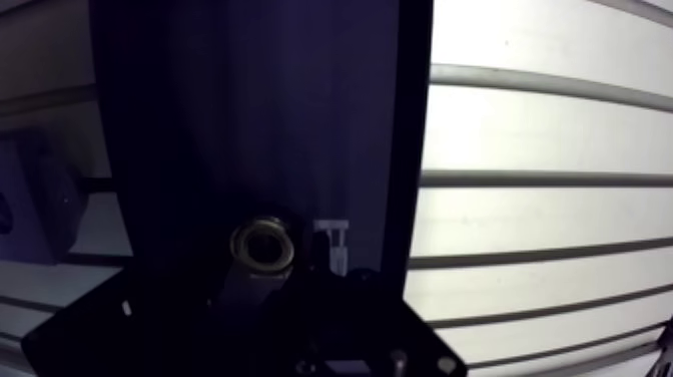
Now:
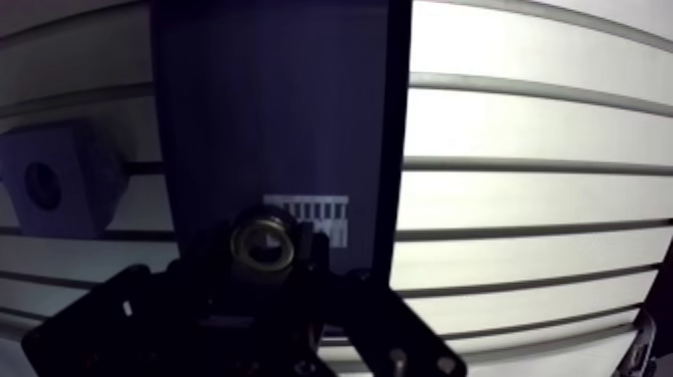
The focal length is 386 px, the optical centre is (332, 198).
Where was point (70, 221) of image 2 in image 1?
[25, 246]
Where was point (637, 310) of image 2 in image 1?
[662, 328]
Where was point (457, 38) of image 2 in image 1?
[485, 21]
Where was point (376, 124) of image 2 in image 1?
[381, 131]
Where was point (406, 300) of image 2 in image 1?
hidden
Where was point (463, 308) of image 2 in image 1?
[478, 338]
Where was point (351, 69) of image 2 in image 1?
[348, 60]
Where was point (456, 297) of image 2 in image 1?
[471, 327]
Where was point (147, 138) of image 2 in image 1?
[103, 150]
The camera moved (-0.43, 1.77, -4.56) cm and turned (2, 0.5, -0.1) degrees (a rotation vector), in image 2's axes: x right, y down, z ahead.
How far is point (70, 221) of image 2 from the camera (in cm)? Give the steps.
Match in image 1: (25, 246)
Lens distortion: too large to triangulate
Depth ≈ 20.9 cm
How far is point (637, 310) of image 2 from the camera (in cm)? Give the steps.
Match in image 1: (662, 328)
Lens distortion: too large to triangulate
Depth ≈ 29.8 cm
